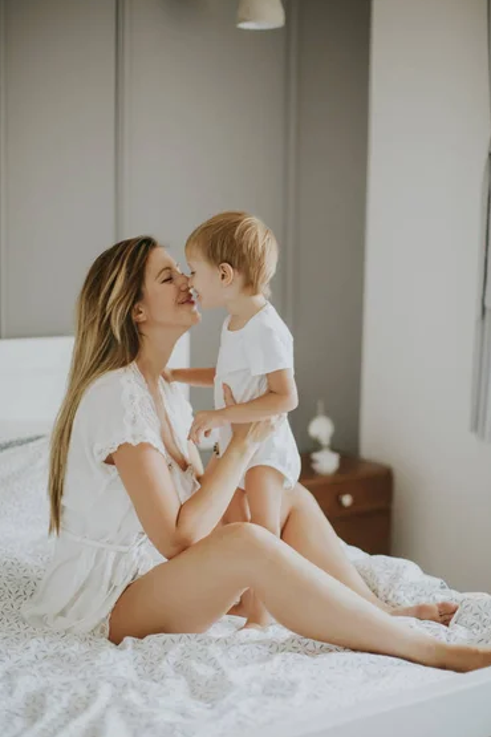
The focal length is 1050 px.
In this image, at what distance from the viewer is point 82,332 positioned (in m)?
2.21

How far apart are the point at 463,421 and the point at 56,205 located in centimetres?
153

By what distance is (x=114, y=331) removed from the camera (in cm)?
218

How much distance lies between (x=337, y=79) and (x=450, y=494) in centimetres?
154

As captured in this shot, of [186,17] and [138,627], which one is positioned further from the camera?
[186,17]

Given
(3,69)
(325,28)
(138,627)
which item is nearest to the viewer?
(138,627)

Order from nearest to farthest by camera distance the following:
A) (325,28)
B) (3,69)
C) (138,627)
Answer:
1. (138,627)
2. (3,69)
3. (325,28)

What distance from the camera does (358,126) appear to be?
390cm

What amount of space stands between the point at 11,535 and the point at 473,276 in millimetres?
1776

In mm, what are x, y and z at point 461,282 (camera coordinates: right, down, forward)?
(728, -291, 3563)

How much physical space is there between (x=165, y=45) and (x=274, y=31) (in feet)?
1.44

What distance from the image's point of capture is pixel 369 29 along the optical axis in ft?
12.7

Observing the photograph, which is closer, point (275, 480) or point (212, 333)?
point (275, 480)

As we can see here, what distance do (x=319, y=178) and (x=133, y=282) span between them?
177 centimetres

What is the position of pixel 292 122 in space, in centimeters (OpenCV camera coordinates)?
(17, -87, 375)

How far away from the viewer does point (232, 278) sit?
232 cm

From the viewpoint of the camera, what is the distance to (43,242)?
3.31m

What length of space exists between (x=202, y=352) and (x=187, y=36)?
41.4 inches

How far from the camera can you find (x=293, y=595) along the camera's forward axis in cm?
190

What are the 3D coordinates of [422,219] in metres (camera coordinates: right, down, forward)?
(0.62, -0.52, 3.70)

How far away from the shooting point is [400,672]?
1.80 metres

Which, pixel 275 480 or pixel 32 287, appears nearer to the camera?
pixel 275 480

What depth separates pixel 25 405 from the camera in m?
3.19
